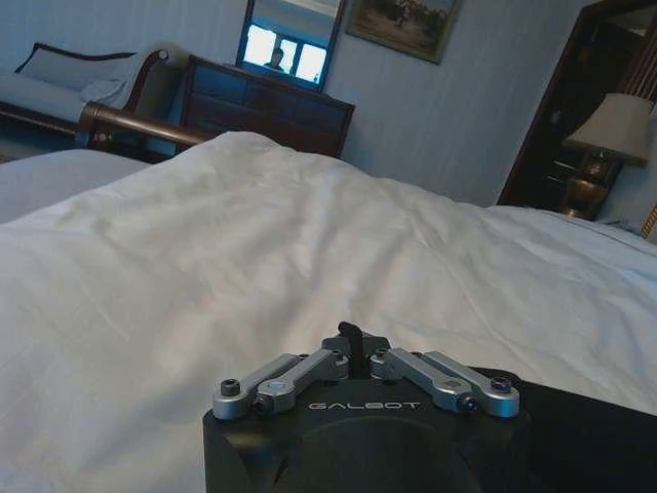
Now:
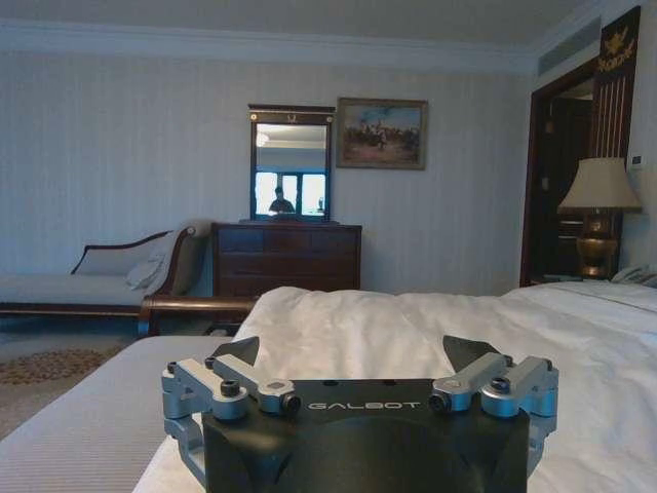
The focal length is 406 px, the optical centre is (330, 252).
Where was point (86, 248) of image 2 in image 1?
[36, 46]
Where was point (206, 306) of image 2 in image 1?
[162, 133]
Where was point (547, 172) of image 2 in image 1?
[562, 104]
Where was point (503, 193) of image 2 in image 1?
[509, 115]
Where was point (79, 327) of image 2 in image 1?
[19, 136]
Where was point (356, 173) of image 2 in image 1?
[365, 46]
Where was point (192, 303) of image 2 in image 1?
[145, 126]
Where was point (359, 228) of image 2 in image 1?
[351, 107]
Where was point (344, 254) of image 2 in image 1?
[328, 132]
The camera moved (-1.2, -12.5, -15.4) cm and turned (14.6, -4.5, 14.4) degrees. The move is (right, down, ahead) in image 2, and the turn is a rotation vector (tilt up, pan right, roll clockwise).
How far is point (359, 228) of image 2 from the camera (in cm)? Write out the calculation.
Match in image 1: (351, 107)
Lens distortion: small
Without the rotation = (351, 107) rotated by (-14.6, 4.5, -14.4) degrees = (359, 210)
Parallax in y = 210 - 228 = -18 px
Pixels from centre = 210 - 252 = -42 px
Depth = (focal length * move down - pixels from centre * move ahead) / parallax = (406 * (-12.5) - (-42) * (-15.4)) / (-18) = (-5075 - 646.8) / (-18) = -5721.8 / (-18) = 317.9 cm
